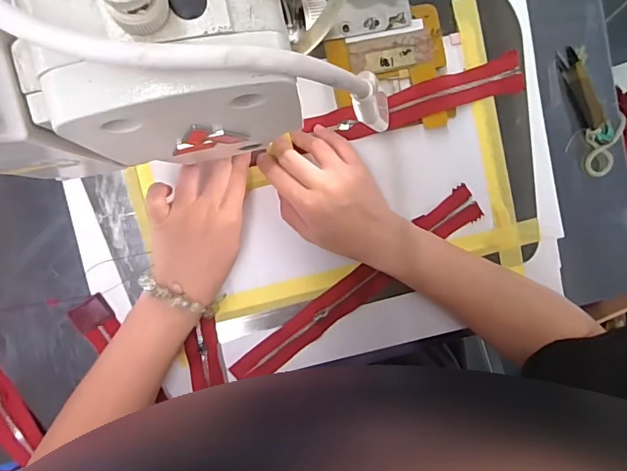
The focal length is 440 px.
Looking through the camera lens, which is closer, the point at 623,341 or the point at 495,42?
the point at 623,341

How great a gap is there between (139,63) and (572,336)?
386 millimetres

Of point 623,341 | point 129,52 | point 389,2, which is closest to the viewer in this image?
point 129,52

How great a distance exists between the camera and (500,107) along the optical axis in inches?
17.14

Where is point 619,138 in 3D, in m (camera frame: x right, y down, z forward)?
(0.321, -0.102, 0.445)

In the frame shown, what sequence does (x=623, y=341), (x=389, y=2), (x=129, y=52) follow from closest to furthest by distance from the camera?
(x=129, y=52), (x=623, y=341), (x=389, y=2)

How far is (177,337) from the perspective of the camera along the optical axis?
0.371 metres

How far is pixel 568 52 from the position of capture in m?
0.438

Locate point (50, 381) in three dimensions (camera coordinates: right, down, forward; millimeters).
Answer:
(-241, 134, 417)

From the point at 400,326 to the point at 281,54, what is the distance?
0.346 meters

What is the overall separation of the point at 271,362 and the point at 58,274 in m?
0.212

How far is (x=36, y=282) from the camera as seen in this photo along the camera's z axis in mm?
415

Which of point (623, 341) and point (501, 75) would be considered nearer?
point (623, 341)

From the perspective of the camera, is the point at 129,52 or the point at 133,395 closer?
the point at 129,52

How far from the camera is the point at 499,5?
42.7 centimetres

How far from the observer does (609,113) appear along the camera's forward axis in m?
0.441

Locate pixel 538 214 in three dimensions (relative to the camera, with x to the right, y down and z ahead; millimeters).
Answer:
(233, -22, 444)

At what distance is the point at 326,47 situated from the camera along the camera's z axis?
0.411 meters

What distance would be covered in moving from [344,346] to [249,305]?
0.343 feet

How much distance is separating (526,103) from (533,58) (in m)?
0.046

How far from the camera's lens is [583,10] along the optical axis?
43.7cm

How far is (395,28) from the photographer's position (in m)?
0.412

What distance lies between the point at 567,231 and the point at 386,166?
0.680 feet
